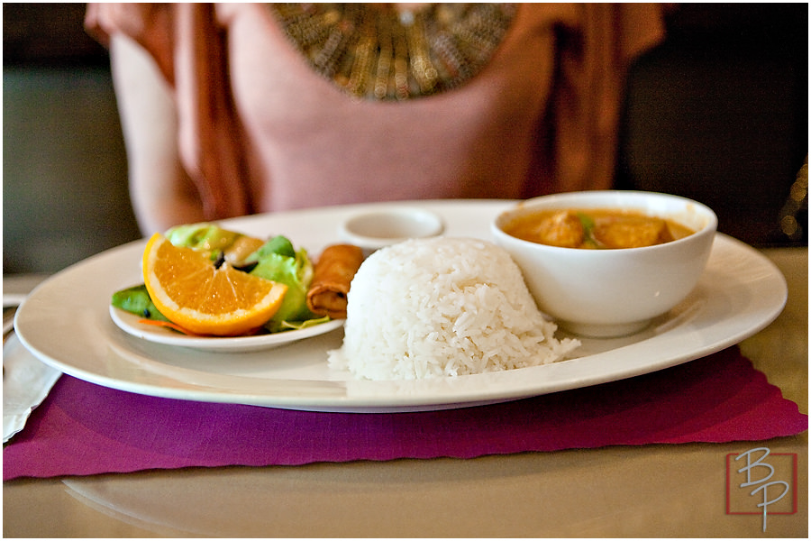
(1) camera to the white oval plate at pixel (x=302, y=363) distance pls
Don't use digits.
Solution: forty-four centimetres
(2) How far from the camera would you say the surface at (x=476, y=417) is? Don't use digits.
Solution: forty centimetres
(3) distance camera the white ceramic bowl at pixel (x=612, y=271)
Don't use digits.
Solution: forty-two centimetres
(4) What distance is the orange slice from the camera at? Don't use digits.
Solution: forty-five centimetres
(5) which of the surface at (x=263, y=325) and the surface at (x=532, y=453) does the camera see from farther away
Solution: the surface at (x=263, y=325)
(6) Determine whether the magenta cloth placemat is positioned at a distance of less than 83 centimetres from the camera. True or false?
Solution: true
